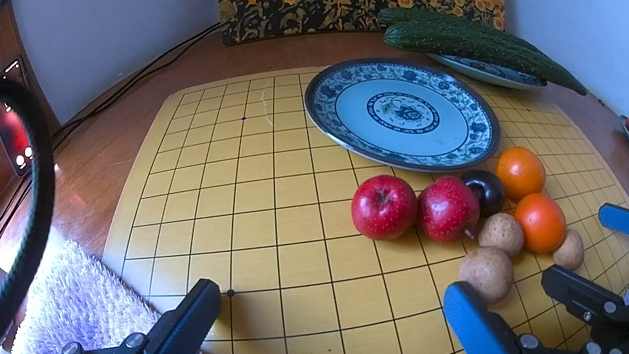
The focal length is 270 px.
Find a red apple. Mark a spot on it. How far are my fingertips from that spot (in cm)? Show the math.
Where the fingertips would meet: at (331, 276), depth: about 13.1 cm
Red apple: at (382, 208), depth: about 11.2 cm
Ahead = object depth - fingertip depth = 11.2 - 13.1 = -1.9 cm
Right of the fingertips: about 2.2 cm
Down from the fingertips: about -3.4 cm
Straight-line distance = sqrt(ahead^2 + right^2 + down^2) = sqrt((-1.9)^2 + 2.2^2 + (-3.4)^2) = 4.5 cm
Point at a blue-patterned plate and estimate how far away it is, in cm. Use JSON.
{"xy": [400, 113], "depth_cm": 18.8}
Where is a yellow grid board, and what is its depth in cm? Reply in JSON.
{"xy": [237, 192], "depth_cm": 14.9}
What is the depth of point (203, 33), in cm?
33.3
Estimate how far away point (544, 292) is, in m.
0.108
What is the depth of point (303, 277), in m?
0.119
